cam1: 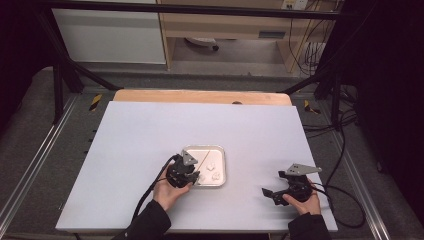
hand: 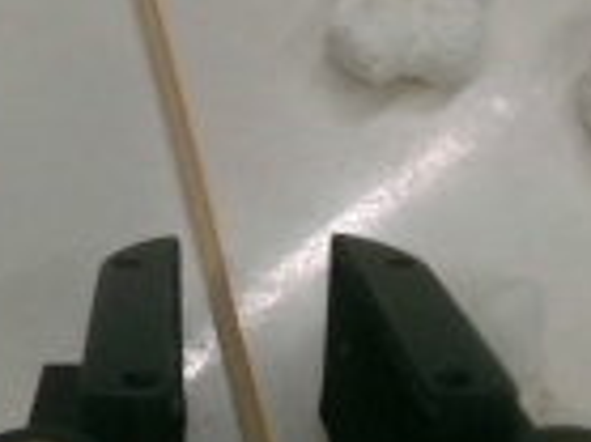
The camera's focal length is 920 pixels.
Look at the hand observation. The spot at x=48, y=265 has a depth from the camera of 4.7 inches.
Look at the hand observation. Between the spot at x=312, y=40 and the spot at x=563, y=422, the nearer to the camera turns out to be the spot at x=563, y=422.
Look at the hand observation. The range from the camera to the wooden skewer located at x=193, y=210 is 4.9 inches.
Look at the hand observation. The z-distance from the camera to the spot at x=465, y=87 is 5.4 inches.
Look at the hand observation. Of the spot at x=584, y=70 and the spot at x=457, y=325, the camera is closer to the spot at x=457, y=325.
